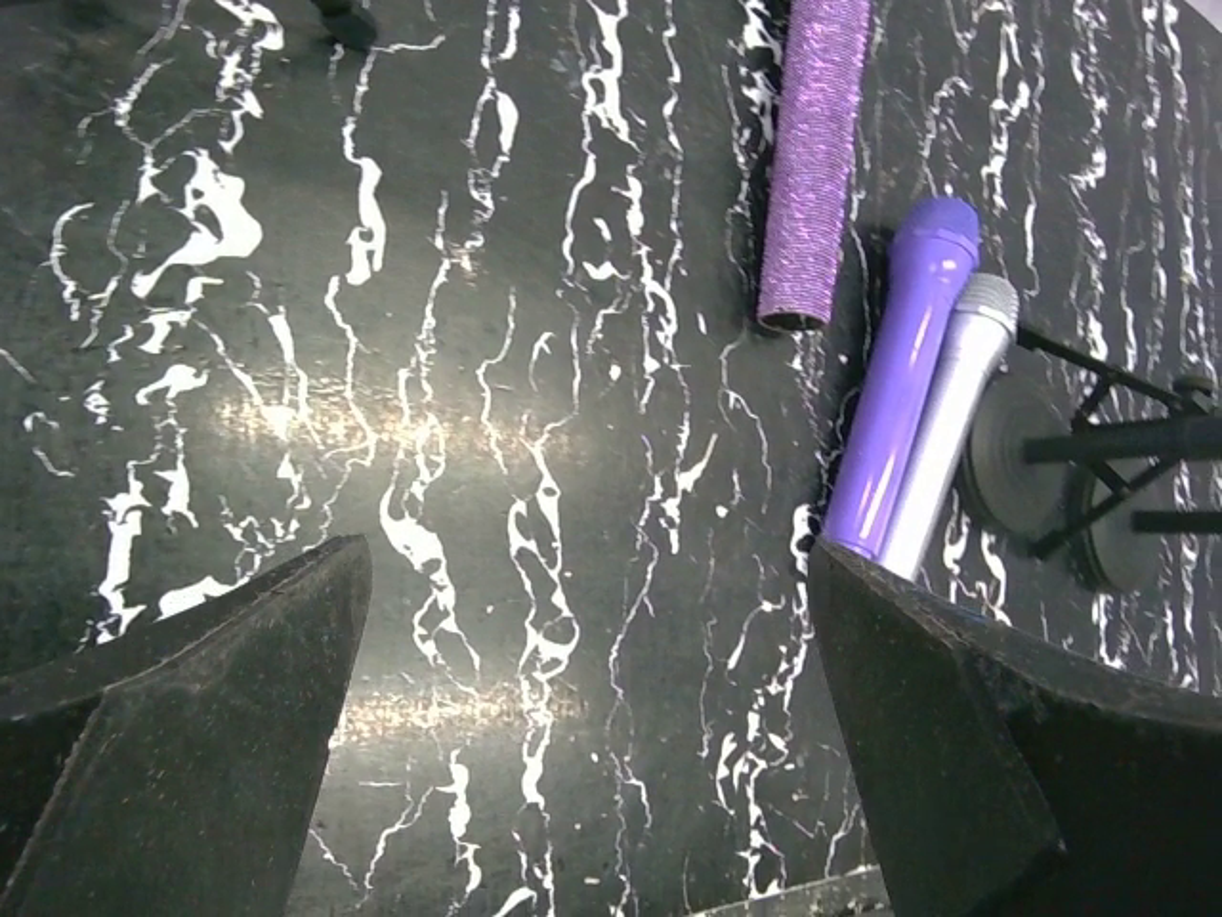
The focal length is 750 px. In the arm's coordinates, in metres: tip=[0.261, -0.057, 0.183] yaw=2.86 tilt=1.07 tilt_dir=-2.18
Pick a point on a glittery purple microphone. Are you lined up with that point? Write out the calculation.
Glittery purple microphone: pixel (829, 29)
Spot straight below the gripper: (369, 548)
Offset right in the picture ≈ 0.212 m
Offset up in the picture ≈ 0.272 m
Picture right, in the arm's axes = (cos(yaw), sin(yaw)) = (cos(2.86), sin(2.86)) = (-0.961, 0.278)
Picture up, in the arm's axes = (-sin(yaw), cos(yaw)) = (-0.278, -0.961)
Move = offset right · picture right + offset up · picture up = 0.212 · (-0.961, 0.278) + 0.272 · (-0.278, -0.961) = (-0.279, -0.202) m
New position = tip + move = (0.261, -0.057) + (-0.279, -0.202) = (-0.018, -0.259) m
Length of the move = √((-0.279)² + (-0.202)²) = 0.344 m
Lined up (within 0.02 m)? 0.344 ≥ 0.02, so no
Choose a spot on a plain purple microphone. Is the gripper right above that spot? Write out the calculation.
Plain purple microphone: pixel (936, 249)
Spot straight below the gripper: (369, 548)
Offset right in the picture ≈ 0.293 m
Offset up in the picture ≈ 0.169 m
Picture right, in the arm's axes = (cos(yaw), sin(yaw)) = (cos(2.86), sin(2.86)) = (-0.961, 0.278)
Picture up, in the arm's axes = (-sin(yaw), cos(yaw)) = (-0.278, -0.961)
Move = offset right · picture right + offset up · picture up = 0.293 · (-0.961, 0.278) + 0.169 · (-0.278, -0.961) = (-0.329, -0.081) m
New position = tip + move = (0.261, -0.057) + (-0.329, -0.081) = (-0.068, -0.138) m
Length of the move = √((-0.329)² + (-0.081)²) = 0.339 m
Lined up (within 0.02 m)? 0.339 ≥ 0.02, so no
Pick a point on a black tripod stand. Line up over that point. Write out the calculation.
Black tripod stand: pixel (1020, 449)
Spot straight below the gripper: (369, 548)
Offset right in the picture ≈ 0.407 m
Offset up in the picture ≈ 0.067 m
Picture right, in the arm's axes = (cos(yaw), sin(yaw)) = (cos(2.86), sin(2.86)) = (-0.961, 0.278)
Picture up, in the arm's axes = (-sin(yaw), cos(yaw)) = (-0.278, -0.961)
Move = offset right · picture right + offset up · picture up = 0.407 · (-0.961, 0.278) + 0.067 · (-0.278, -0.961) = (-0.410, 0.049) m
New position = tip + move = (0.261, -0.057) + (-0.410, 0.049) = (-0.149, -0.008) m
Length of the move = √((-0.410)² + 0.049²) = 0.413 m
Lined up to begin with (within 0.02 m)? 0.413 ≥ 0.02, so no
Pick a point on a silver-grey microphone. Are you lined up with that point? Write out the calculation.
Silver-grey microphone: pixel (982, 325)
Spot straight below the gripper: (369, 548)
Offset right in the picture ≈ 0.333 m
Offset up in the picture ≈ 0.132 m
Picture right, in the arm's axes = (cos(yaw), sin(yaw)) = (cos(2.86), sin(2.86)) = (-0.961, 0.278)
Picture up, in the arm's axes = (-sin(yaw), cos(yaw)) = (-0.278, -0.961)
Move = offset right · picture right + offset up · picture up = 0.333 · (-0.961, 0.278) + 0.132 · (-0.278, -0.961) = (-0.357, -0.034) m
New position = tip + move = (0.261, -0.057) + (-0.357, -0.034) = (-0.096, -0.091) m
Length of the move = √((-0.357)² + (-0.034)²) = 0.359 m
Lined up (within 0.02 m)? 0.359 ≥ 0.02, so no
